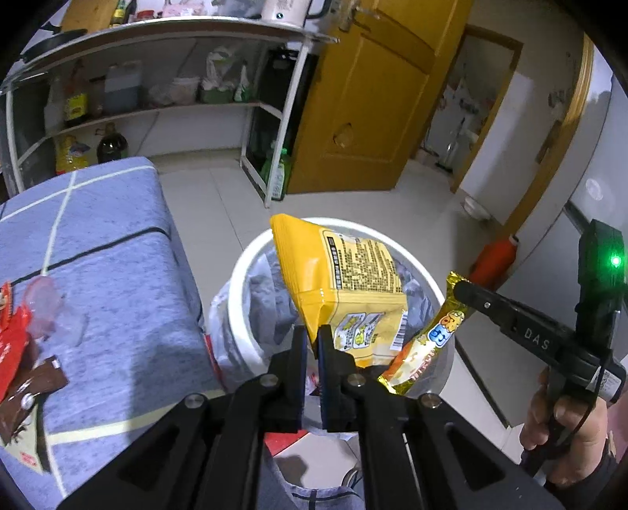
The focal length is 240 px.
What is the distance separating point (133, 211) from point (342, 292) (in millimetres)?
223

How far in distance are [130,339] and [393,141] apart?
137.7 cm

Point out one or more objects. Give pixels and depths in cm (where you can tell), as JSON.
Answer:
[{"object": "white trash bin", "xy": [239, 275], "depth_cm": 20.6}, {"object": "yellow snack bag", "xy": [345, 283], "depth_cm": 12.8}, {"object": "clear plastic cup", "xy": [51, 306]}, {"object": "blue-grey cloth-covered table", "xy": [98, 275]}]

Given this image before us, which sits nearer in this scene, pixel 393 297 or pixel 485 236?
pixel 393 297

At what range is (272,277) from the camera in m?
0.281

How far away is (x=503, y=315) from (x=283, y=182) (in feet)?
3.116

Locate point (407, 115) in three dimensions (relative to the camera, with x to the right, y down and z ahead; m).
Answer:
(0.519, -0.827, 1.030)

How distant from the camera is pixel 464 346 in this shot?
693 mm

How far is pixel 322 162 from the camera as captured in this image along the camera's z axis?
1.026 meters

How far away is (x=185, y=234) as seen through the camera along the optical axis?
765 millimetres

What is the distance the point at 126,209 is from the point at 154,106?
0.808 meters

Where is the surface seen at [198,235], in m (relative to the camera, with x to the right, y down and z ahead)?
(-0.394, -0.118, 0.774)

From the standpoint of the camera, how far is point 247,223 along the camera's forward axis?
0.885m

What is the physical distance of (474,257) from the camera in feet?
3.987

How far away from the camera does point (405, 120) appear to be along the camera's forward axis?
104.7cm

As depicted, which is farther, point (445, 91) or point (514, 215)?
point (445, 91)

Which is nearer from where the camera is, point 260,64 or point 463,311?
point 463,311

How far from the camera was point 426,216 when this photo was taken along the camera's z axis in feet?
4.534
